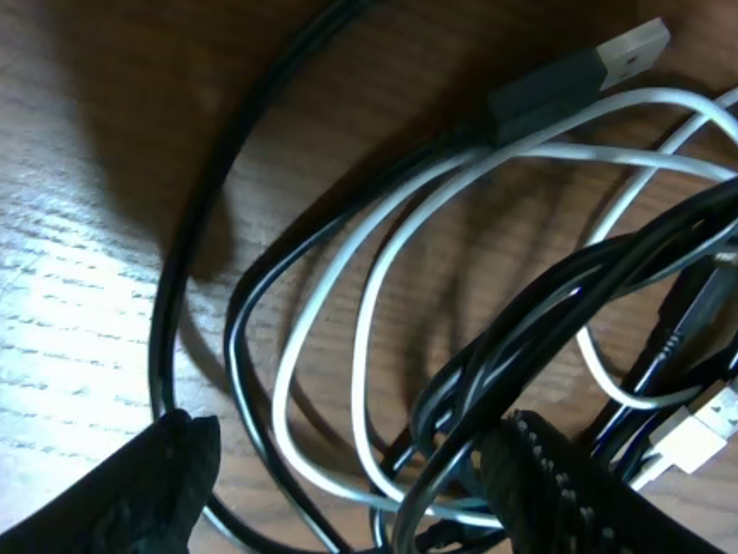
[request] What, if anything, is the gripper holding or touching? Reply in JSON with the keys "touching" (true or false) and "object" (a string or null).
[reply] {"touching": true, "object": "cables"}
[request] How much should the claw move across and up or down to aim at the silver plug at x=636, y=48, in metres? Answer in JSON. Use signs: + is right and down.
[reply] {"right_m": 0.056, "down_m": -0.060}
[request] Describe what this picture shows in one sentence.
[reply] A close-up view shows a tangle of black and white cables, some with USB plugs, on a brown wood-grain surface, with two black gripper fingers at the bottom edge.
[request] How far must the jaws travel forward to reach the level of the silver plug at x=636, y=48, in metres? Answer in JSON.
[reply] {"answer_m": 0.043}
